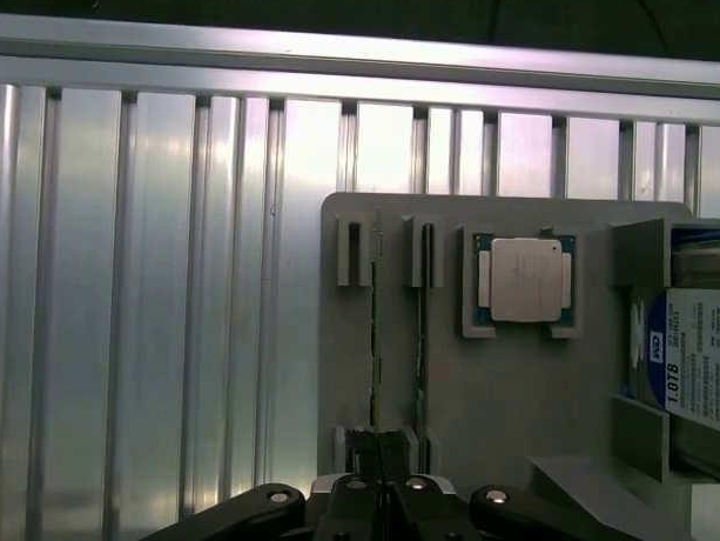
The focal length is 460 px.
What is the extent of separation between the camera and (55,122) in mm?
247

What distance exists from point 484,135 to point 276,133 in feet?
0.385

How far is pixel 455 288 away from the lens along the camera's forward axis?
0.248 meters

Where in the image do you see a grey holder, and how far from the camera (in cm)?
[507, 398], 24.9 cm

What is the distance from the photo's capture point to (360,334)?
0.245 m

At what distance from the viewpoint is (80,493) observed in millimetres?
241

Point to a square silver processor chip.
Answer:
(522, 281)

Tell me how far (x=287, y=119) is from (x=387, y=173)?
2.45 inches

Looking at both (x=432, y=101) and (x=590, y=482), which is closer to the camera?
(x=590, y=482)

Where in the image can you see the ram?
[376,327]

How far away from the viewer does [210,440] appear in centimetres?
24.6

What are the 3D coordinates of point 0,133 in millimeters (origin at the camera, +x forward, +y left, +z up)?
(242, 192, 73)

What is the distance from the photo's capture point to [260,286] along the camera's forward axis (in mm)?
250

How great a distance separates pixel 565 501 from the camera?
0.717 feet

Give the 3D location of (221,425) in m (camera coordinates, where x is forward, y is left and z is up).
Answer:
(0.247, 0.075, -0.083)

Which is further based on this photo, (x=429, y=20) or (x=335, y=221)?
(x=429, y=20)

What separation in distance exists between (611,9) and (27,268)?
1423 millimetres

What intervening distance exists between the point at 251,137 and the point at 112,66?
0.277 ft

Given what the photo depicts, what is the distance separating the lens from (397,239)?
248mm

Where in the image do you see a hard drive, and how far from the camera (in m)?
(698, 361), 0.204 m

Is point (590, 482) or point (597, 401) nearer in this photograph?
point (590, 482)
